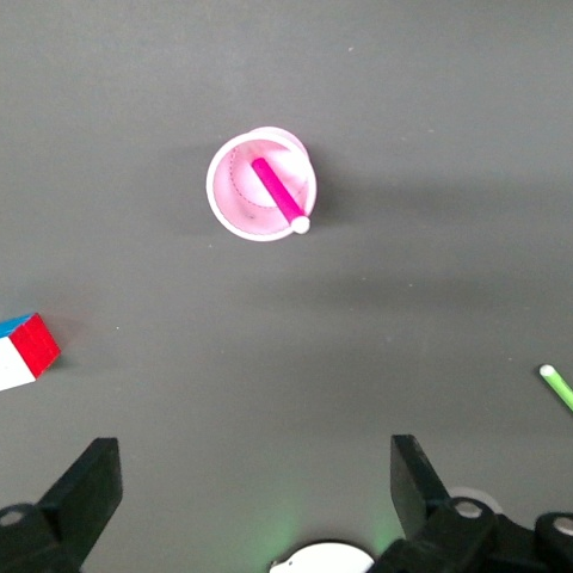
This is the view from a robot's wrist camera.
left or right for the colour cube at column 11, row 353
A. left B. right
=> A
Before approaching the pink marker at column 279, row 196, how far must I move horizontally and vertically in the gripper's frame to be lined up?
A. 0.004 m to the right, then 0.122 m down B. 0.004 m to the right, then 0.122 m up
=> B
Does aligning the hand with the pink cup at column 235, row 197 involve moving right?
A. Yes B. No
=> B
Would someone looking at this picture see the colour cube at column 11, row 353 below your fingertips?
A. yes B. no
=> B
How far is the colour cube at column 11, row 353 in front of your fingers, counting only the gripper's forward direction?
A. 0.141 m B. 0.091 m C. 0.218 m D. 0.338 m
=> D
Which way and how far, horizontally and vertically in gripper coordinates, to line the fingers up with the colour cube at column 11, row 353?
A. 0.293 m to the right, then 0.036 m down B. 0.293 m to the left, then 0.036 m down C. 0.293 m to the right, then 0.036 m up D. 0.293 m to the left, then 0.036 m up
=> B
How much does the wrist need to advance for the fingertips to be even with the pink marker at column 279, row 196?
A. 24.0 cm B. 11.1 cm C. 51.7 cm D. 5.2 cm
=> A
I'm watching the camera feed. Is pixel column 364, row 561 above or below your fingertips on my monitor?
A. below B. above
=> A
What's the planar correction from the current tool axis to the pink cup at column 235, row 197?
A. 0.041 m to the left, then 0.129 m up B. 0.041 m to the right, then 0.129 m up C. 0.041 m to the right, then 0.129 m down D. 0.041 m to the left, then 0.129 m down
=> A
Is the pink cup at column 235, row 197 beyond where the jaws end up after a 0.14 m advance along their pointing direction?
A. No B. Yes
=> B
